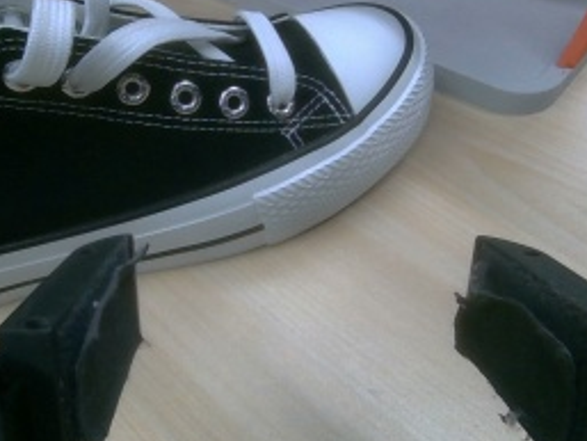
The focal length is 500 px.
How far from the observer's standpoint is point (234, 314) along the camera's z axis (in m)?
0.174

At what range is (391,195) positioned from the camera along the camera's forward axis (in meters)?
0.206

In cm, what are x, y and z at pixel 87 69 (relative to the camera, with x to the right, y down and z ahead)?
(-5.6, -4.1, 13.2)

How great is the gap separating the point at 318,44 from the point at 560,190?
112mm

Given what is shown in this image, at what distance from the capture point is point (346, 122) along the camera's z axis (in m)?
0.175

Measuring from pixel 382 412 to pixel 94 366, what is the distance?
0.106m

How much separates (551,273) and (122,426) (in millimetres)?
130

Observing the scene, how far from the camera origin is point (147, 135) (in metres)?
0.152

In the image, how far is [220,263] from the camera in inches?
7.35

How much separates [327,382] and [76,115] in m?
0.112

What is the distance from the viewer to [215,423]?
0.151m

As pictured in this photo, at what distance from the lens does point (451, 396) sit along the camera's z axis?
0.511 ft

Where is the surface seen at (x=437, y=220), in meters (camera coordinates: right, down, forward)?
(0.055, 0.000, 0.197)

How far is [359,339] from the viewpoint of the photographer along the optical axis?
16.8cm

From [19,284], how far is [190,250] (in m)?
0.060

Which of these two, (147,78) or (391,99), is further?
(391,99)

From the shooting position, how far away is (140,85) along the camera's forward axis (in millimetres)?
146

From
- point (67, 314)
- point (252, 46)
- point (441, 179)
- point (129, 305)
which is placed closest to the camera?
point (67, 314)

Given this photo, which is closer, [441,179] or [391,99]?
[391,99]

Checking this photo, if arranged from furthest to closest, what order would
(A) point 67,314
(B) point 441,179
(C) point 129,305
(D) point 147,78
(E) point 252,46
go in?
(B) point 441,179 → (E) point 252,46 → (D) point 147,78 → (C) point 129,305 → (A) point 67,314

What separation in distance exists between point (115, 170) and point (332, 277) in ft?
0.276

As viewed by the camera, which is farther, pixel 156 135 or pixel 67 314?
pixel 156 135

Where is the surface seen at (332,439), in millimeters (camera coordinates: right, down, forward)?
(11, 66, 148)
